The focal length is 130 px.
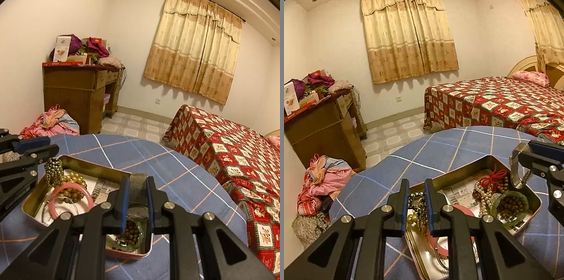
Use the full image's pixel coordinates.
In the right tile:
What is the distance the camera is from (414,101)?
7.474ft

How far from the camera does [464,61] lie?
2193 millimetres

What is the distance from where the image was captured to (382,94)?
2008 mm

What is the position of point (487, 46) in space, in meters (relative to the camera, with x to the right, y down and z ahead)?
(1.427, -2.082, 2.148)

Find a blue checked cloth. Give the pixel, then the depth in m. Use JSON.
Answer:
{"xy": [435, 151], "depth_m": 0.344}

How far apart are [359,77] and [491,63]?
106.26 inches

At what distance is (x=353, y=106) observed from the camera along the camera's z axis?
5.207 ft

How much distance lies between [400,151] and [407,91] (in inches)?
78.80

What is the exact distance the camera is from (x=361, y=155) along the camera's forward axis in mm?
1251

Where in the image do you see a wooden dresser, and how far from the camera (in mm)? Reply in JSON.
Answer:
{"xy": [323, 133], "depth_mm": 850}

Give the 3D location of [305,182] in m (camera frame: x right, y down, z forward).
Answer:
(-0.970, 0.331, 0.724)

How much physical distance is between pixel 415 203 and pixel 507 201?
0.16m

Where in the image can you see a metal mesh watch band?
(515, 170)

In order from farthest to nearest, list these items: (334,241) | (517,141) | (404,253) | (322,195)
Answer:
(322,195) → (517,141) → (404,253) → (334,241)

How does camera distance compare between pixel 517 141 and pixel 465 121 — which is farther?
pixel 465 121

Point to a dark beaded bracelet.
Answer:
(419, 204)

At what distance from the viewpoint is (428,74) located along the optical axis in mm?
2125

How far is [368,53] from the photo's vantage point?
62.32 inches

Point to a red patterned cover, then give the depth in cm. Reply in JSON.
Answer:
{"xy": [511, 105], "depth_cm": 56.9}

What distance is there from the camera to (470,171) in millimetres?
246

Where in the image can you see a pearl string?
(483,194)

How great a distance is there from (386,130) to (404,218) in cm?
202.2

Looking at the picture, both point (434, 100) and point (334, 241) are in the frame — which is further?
point (434, 100)
